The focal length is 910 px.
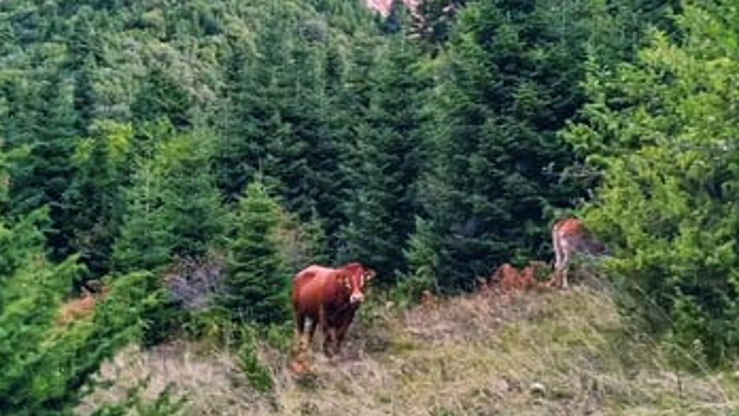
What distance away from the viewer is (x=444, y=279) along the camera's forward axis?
15273 mm

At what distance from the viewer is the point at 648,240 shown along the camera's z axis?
730 cm

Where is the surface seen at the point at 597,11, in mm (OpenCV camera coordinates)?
(4900, -4221, 19353)

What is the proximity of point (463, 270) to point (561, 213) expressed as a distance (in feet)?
6.67

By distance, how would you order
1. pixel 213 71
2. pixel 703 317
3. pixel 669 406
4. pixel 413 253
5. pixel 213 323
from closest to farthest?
pixel 669 406 → pixel 703 317 → pixel 213 323 → pixel 413 253 → pixel 213 71

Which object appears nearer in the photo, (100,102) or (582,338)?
(582,338)

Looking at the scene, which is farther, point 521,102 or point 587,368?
point 521,102

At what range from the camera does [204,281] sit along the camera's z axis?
14.8 metres

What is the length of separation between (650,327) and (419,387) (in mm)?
2012

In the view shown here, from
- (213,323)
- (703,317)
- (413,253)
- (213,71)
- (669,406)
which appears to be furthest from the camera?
(213,71)

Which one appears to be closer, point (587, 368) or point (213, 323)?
point (587, 368)

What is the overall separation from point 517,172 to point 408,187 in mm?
2933

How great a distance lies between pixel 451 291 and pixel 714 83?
8.30 metres

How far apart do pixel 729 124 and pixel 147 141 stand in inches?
794

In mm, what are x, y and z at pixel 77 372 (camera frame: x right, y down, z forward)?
(-1316, 738, 4131)

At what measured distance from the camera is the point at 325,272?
11401mm

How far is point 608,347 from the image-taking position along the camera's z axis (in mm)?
7719

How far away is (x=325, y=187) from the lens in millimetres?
21219

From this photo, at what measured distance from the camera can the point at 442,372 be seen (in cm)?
818

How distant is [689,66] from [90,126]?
2603 cm

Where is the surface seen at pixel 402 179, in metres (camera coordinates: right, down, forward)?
(0.64, -0.56, 17.60)

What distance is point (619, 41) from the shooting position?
16.5m

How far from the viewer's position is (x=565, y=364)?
7.35 meters
